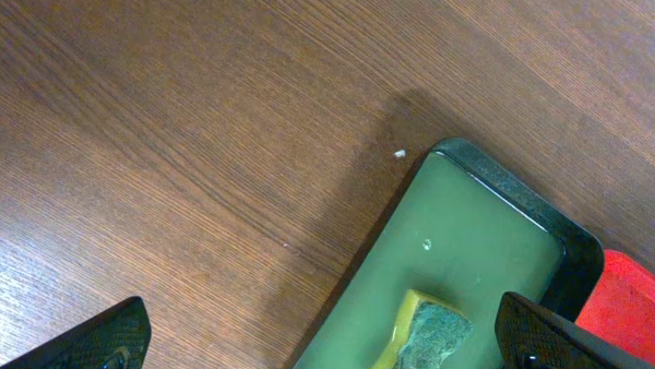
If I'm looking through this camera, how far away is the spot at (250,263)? ~29.1 centimetres
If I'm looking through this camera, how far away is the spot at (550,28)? ~34.9 centimetres
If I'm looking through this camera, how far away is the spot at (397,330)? ~30.7 centimetres
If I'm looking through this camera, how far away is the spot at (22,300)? ~26.1 centimetres
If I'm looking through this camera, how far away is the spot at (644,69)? ~36.6 centimetres
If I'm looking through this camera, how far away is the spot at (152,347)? ~27.5 centimetres
